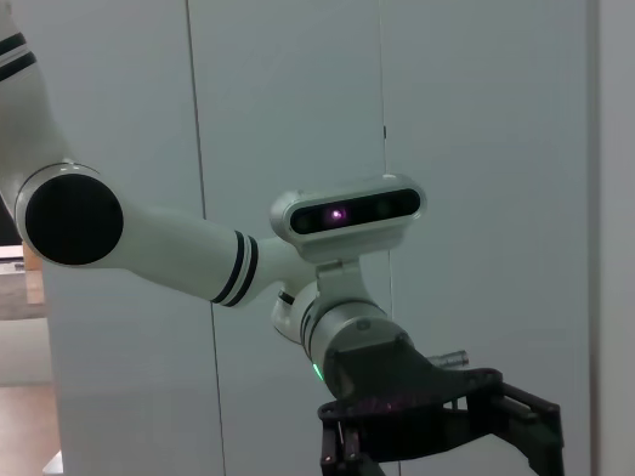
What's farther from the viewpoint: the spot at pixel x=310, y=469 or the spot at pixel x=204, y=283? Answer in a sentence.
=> The spot at pixel x=310, y=469 is further away.
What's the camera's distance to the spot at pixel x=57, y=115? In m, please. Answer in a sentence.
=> I'd say 1.21 meters.
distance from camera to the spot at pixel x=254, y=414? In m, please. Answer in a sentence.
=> It's about 1.29 meters away.
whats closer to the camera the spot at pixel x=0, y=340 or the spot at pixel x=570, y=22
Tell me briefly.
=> Should be the spot at pixel x=570, y=22.
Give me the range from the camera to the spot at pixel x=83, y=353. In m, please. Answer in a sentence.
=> I'd estimate 1.30 meters.
